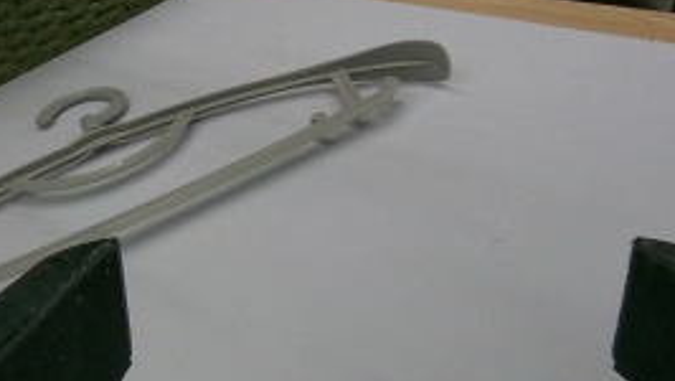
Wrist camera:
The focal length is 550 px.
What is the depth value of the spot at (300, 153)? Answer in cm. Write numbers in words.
Thirty-two centimetres
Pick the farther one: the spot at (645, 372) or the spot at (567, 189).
The spot at (567, 189)
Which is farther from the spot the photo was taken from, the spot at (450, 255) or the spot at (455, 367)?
The spot at (450, 255)
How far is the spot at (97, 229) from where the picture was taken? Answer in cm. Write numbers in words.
Twenty-nine centimetres
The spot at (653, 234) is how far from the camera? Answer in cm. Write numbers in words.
Twenty-four centimetres
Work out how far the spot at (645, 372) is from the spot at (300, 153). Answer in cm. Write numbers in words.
Twenty-five centimetres
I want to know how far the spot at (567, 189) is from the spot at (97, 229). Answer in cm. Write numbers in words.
Twenty-four centimetres
